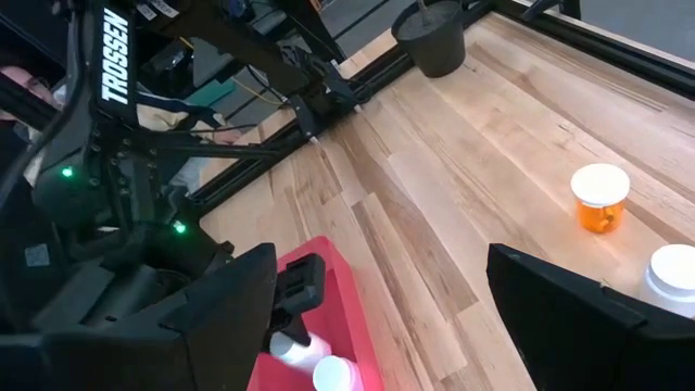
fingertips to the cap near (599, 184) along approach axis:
212 mm
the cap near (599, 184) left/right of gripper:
right
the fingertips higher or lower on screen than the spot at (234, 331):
higher
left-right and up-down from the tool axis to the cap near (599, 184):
right: 218 mm, down: 48 mm
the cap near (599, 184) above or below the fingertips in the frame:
above
